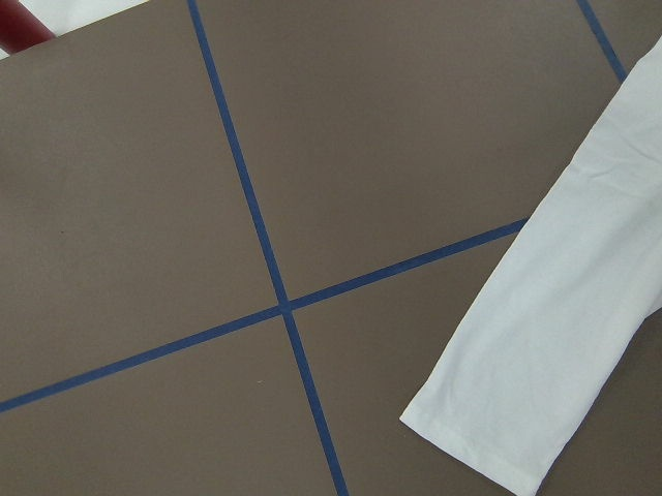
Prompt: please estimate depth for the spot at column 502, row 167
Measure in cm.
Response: approx. 48.6 cm

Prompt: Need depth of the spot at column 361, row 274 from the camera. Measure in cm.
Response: approx. 48.1 cm

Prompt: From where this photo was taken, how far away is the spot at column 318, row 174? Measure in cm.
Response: approx. 50.7 cm

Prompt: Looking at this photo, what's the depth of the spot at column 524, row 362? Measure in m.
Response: approx. 0.447 m

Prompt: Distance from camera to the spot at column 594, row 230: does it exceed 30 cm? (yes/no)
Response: yes

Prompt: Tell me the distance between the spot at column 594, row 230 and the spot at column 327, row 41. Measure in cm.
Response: approx. 34.2 cm

